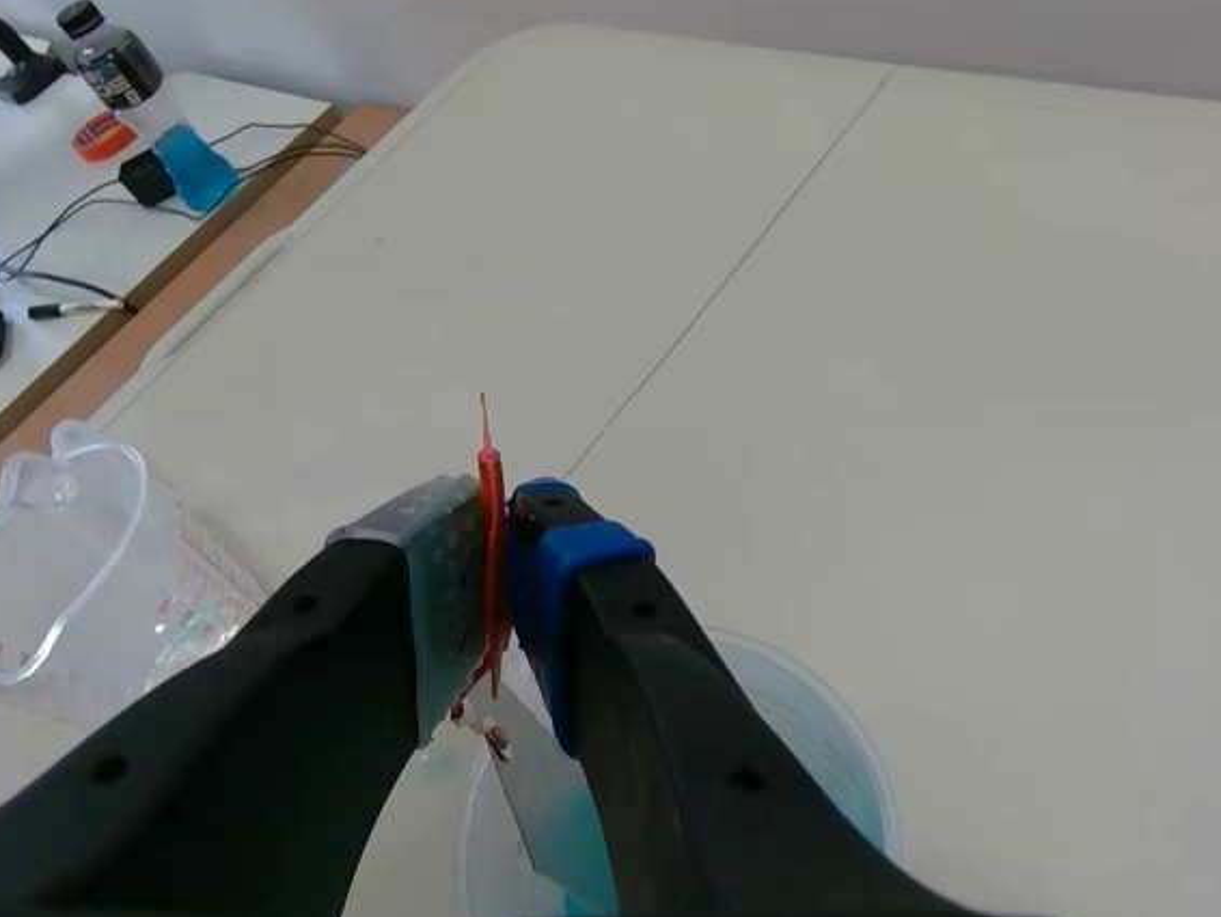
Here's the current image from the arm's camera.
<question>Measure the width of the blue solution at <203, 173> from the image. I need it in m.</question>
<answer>0.059 metres</answer>
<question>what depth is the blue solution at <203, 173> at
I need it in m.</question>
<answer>0.957 metres</answer>
